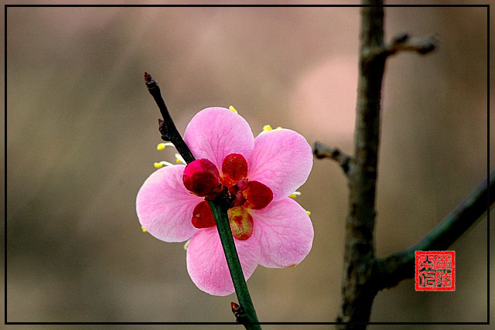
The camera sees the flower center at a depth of 97 mm.
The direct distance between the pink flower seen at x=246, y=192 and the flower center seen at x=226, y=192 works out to 3 mm.
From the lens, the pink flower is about 99 mm away.
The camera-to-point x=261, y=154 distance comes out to 98 mm.
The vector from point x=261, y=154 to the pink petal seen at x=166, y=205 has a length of 15 mm.
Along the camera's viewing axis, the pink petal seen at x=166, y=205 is 100 mm out.
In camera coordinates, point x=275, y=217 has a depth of 100 mm.
